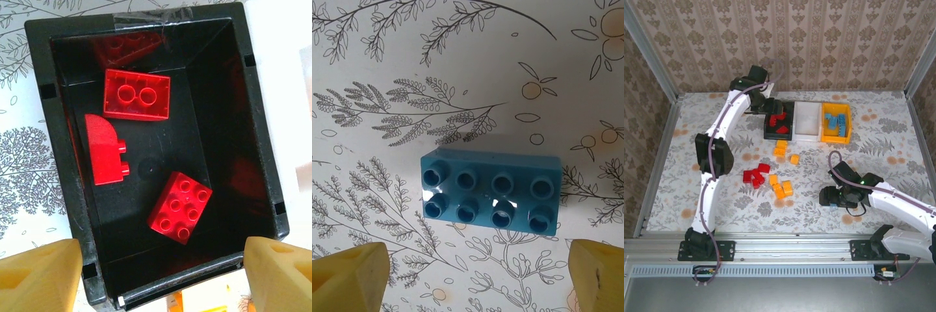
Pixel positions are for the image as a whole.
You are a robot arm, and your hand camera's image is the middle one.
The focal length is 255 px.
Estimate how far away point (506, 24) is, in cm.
11.2
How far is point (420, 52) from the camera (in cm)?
12.5
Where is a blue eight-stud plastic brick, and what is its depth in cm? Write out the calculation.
Pixel: (490, 191)
Edges: (422, 187), (559, 197)
Span in pixels = sqrt((559 - 422)^2 + (197 - 187)^2) = 137 px
Real span ≈ 6.3 cm
Depth = focal length * real span / span in pixels = 255 * 6.3 / 137 = 11.7 cm
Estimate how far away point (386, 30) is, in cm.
12.7
